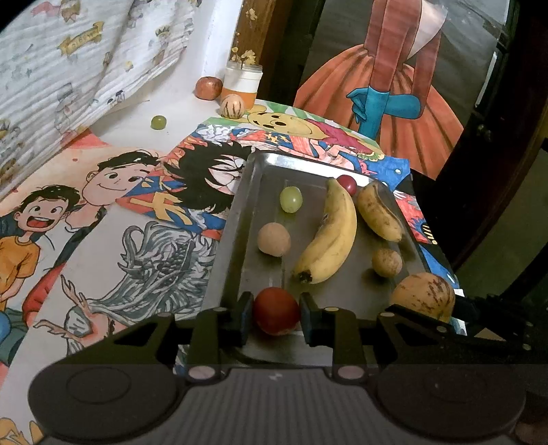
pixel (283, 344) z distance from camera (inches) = 6.0
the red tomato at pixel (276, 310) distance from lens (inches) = 5.3
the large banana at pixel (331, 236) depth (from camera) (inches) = 7.9
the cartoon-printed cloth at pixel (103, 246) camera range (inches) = 6.4
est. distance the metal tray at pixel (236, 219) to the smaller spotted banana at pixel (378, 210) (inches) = 6.0
